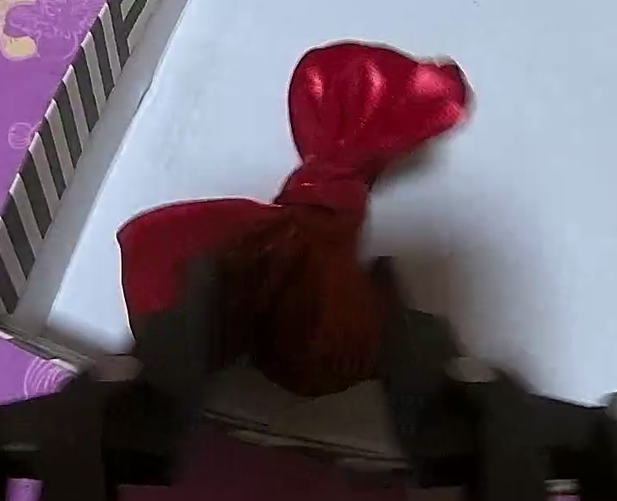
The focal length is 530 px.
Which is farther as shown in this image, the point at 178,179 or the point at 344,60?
the point at 178,179

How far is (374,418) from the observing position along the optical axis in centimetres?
13.3

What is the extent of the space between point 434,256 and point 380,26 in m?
0.083

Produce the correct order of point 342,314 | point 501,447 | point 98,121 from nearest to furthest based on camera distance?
point 501,447, point 342,314, point 98,121

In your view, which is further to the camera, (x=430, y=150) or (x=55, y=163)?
(x=430, y=150)

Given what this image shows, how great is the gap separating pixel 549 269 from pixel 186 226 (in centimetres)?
10.1

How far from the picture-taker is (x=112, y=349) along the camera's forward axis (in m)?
0.140

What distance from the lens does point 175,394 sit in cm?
7.9

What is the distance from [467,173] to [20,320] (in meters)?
0.134

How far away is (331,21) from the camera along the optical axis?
172 mm

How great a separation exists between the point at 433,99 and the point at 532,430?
3.55 inches

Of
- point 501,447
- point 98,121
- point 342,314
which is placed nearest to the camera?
point 501,447

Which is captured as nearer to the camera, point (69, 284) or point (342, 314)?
point (342, 314)

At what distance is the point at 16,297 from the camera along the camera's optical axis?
12.5 cm

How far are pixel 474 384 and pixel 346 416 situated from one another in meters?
0.058

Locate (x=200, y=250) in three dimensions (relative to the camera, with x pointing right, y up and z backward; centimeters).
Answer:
(-2.4, 0.0, -11.5)

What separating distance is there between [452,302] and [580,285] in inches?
1.56

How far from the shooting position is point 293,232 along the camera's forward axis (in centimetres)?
12.2

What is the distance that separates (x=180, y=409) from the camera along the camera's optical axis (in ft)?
0.256

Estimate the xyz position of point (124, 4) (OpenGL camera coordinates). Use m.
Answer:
(-0.057, 0.074, -0.142)

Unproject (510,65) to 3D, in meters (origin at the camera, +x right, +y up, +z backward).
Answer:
(0.070, 0.061, -0.163)

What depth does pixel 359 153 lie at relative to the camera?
0.135m

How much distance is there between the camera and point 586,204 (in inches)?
5.77
